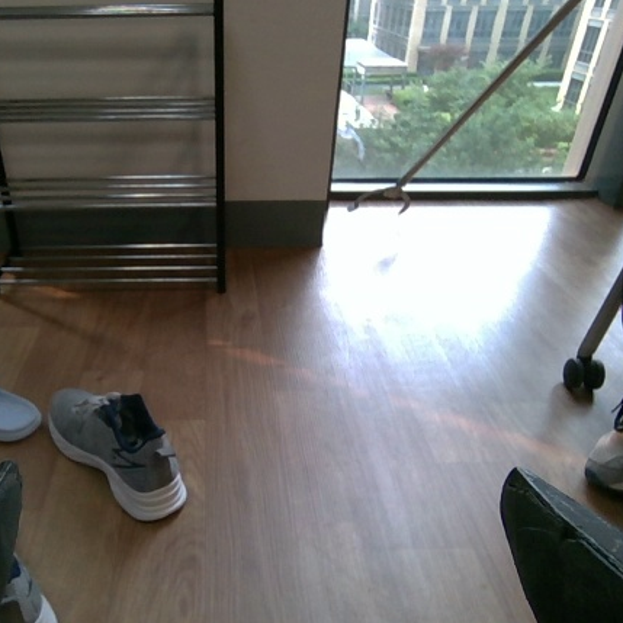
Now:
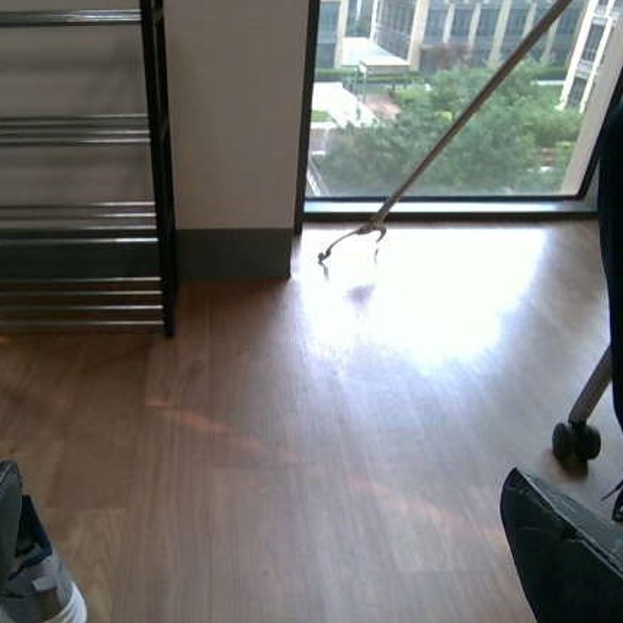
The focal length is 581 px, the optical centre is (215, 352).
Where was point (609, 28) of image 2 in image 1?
[604, 30]
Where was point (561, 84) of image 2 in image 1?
[557, 86]
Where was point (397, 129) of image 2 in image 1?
[395, 130]
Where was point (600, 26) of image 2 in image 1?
[596, 28]
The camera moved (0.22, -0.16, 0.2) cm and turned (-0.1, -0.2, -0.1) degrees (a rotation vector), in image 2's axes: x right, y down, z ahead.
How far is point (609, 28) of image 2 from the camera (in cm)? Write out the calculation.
Match in image 1: (604, 30)
Lens distortion: small
Without the rotation = (604, 30) rotated by (0.1, 0.2, 0.1) degrees = (608, 29)
Disparity in x = 608 - 609 = -1 px, too small to triangulate
Depth: about 147.6 cm
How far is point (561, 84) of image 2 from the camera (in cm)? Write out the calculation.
Match in image 1: (557, 86)
Lens distortion: small
Without the rotation = (557, 86) rotated by (0.1, 0.2, 0.1) degrees = (560, 85)
Disparity in x = 560 - 561 = -1 px, too small to triangulate
Depth: about 155.5 cm
